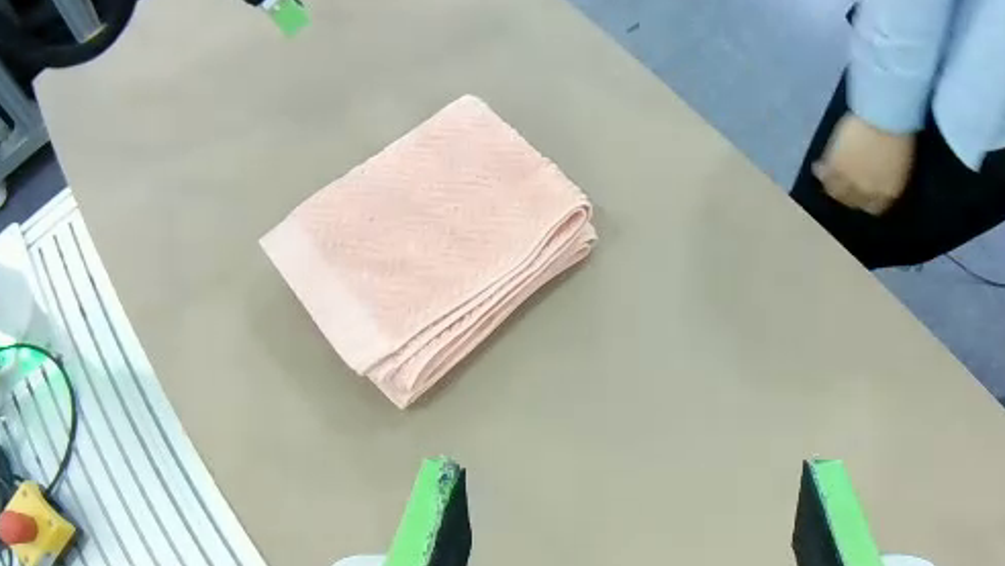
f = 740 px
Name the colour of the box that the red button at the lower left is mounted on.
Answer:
The box is yellow.
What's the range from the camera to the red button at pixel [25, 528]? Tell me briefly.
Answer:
Maybe 58.6 centimeters.
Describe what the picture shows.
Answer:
A folded pale pink towel lies on a beige tabletop, with green-and-black gripper fingers at the bottom edge and part of a person in a light blue top at the upper right.
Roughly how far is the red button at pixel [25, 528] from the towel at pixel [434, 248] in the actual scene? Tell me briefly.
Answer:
Best guess: 56.2 centimeters.
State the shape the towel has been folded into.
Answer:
The towel is folded into a rectangle.
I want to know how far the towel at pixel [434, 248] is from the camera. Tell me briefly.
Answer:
Depth: 62.6 centimeters.
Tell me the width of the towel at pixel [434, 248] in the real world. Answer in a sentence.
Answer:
I'd say 24.9 centimeters.
